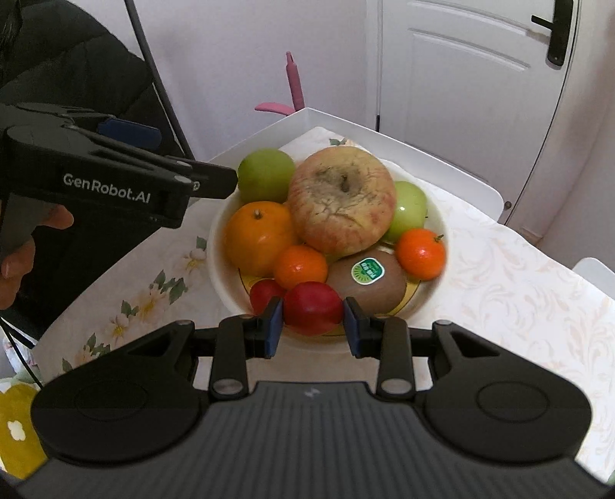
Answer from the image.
Which sits closer to the camera, the red fruit at [312, 312] or the spot at [504, 181], in this frame?
1) the spot at [504, 181]
2) the red fruit at [312, 312]
2)

please estimate depth for the spot at [309, 218]
1) 10.3 centimetres
2) 16.7 centimetres
2)

So how far is the spot at [188, 137] from the spot at [309, 218]?
1) 40.8 centimetres
2) 118.8 centimetres
3) 202.8 centimetres
4) 69.6 centimetres
4)

Quick one: depth of the spot at [462, 219]?
1) 15.4 centimetres
2) 26.1 centimetres
2)

Verify: the spot at [273, 237] has smaller depth from the camera than the spot at [183, 261].
1) Yes
2) No
1)

Estimate the camera's range to the spot at [188, 137].
1) 71.6 centimetres
2) 33.3 centimetres
1)

